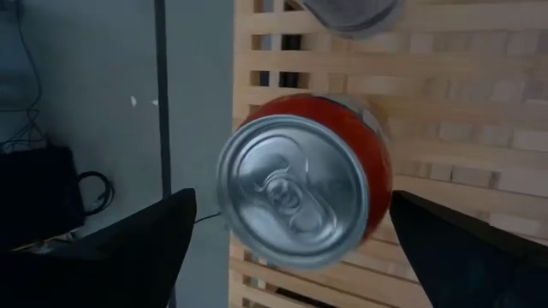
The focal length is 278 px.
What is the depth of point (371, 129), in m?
0.10
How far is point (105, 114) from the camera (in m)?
1.74
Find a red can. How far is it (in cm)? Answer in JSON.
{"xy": [299, 193], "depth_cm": 9.0}
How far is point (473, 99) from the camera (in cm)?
16.8
